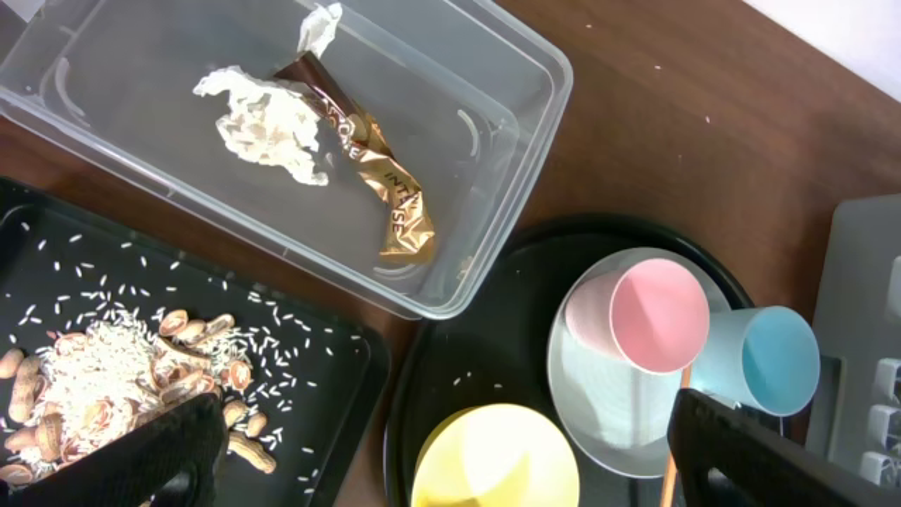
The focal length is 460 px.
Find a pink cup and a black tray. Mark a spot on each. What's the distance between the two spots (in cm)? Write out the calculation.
Pink cup: at (637, 310), depth ≈ 32.1 cm
Black tray: at (327, 421), depth ≈ 32.6 cm
Offset in the image plane ≈ 23.4 cm
Depth offset = 32.6 - 32.1 = 0.5 cm
Straight-line distance = √(offset in the image plane² + depth offset²) = √(23.4² + 0.5²) = 23.4 cm
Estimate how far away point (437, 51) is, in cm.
34.9
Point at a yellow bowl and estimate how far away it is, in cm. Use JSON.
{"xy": [496, 457], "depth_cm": 35.0}
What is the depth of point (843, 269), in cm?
44.8
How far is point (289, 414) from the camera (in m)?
0.319
